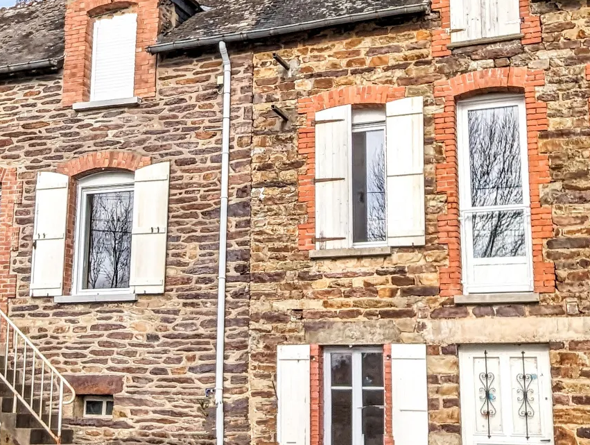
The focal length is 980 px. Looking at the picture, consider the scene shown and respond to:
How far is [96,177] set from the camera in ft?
43.3

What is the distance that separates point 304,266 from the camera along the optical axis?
1165 centimetres

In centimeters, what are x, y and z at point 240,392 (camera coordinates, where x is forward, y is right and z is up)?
(1163, -65, -201)

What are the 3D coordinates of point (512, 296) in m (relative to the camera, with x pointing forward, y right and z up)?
(10.67, 2.29, -0.77)

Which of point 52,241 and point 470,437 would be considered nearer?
point 470,437

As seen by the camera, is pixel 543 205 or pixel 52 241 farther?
pixel 52 241

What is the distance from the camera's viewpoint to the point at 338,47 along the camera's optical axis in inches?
474

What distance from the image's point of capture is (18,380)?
12596mm

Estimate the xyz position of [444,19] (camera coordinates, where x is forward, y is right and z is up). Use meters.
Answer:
(11.58, 1.74, 2.37)

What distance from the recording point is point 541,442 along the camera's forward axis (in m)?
10.4

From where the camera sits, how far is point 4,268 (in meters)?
13.2

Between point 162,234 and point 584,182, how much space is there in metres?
5.06

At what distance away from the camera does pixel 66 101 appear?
1329cm

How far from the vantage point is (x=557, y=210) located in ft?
35.2

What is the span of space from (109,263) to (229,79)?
9.68ft

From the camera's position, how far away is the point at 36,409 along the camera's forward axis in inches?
489

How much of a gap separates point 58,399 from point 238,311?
8.93ft

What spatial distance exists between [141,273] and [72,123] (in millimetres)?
2457

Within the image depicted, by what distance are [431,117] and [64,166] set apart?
5025 millimetres

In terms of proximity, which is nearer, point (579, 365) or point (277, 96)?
point (579, 365)

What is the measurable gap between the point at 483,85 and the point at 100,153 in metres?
5.06
